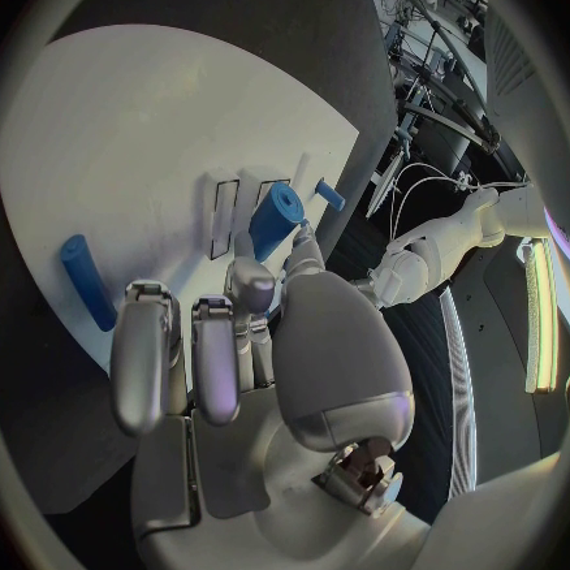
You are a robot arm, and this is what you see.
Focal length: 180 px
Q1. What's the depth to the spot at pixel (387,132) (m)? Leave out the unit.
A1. 0.408

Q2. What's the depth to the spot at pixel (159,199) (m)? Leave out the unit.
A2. 0.082

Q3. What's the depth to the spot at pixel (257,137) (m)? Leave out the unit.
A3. 0.113

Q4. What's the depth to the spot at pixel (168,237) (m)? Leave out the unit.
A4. 0.101

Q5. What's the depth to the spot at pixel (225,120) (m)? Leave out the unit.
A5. 0.086

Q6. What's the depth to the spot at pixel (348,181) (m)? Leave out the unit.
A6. 0.372

